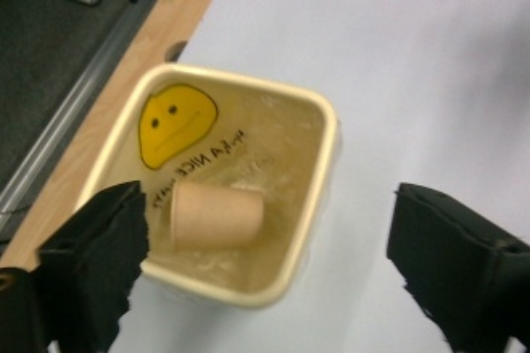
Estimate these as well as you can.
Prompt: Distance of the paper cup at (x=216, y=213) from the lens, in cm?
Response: 31.5cm or so.

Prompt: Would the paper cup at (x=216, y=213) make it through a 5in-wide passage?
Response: Yep.

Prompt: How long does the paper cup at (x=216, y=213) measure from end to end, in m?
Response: My estimate is 0.084m.

